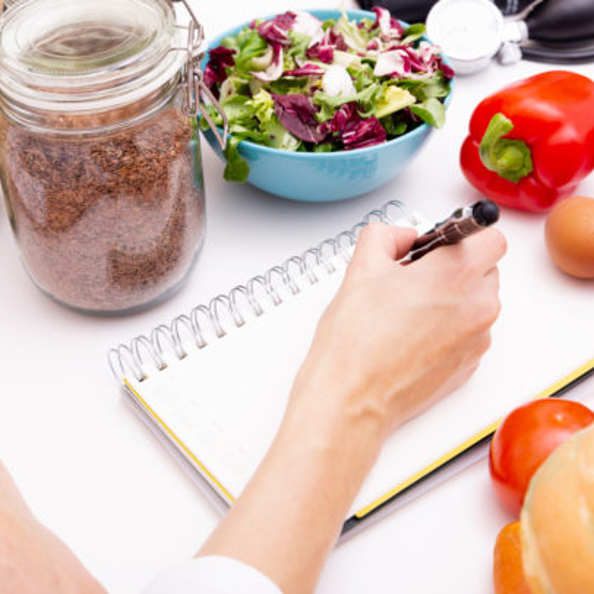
How far away does the bowl of salad at <325, 101> sit from the point where this was shot in meters?
Answer:
Roughly 0.684 metres
How far away does the red tomato at <530, 444> sit from the point where this was shot in meters?
Answer:
Roughly 0.552 metres
How far away does the black pen at <455, 227> sit from the point where this was shot in meters?
Answer:
Roughly 0.582 metres
